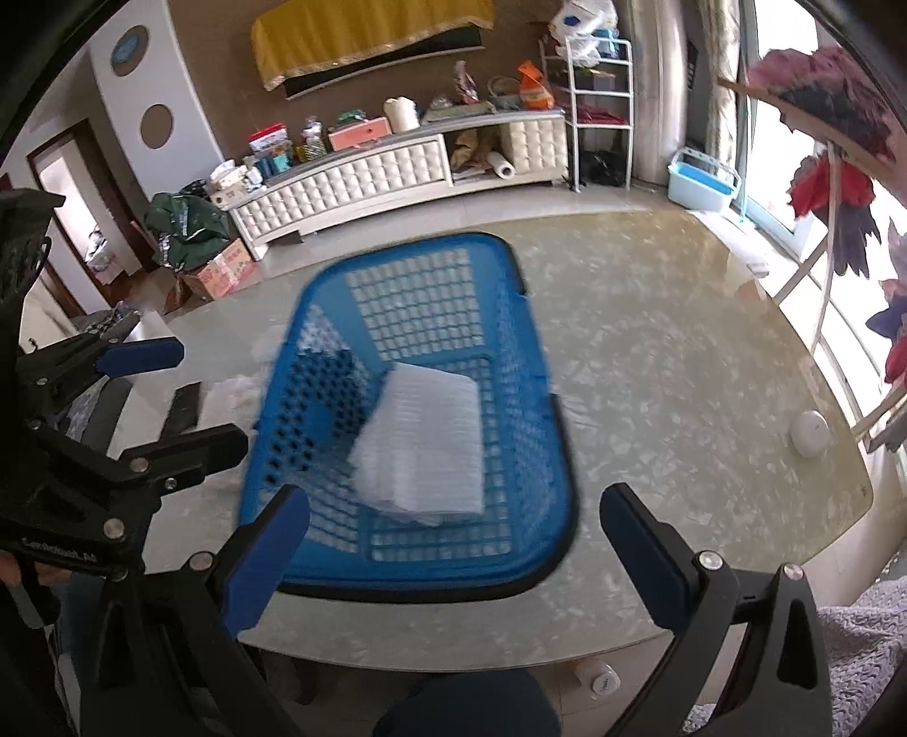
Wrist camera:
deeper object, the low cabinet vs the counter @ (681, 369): The low cabinet
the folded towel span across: 0.10 m
